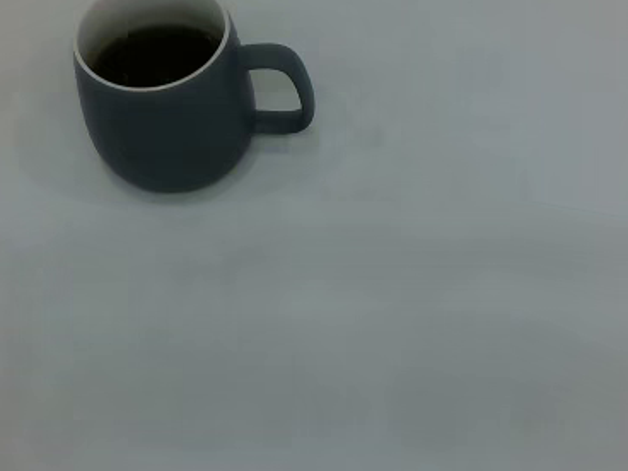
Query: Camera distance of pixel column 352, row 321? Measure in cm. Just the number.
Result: 53.8
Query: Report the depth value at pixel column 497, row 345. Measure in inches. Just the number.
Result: 20.8
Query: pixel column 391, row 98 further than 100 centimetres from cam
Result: Nope
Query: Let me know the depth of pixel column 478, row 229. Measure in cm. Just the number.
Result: 56.7
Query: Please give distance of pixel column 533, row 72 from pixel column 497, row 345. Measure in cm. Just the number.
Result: 18.4
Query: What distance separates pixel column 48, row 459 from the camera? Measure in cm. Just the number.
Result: 50.0
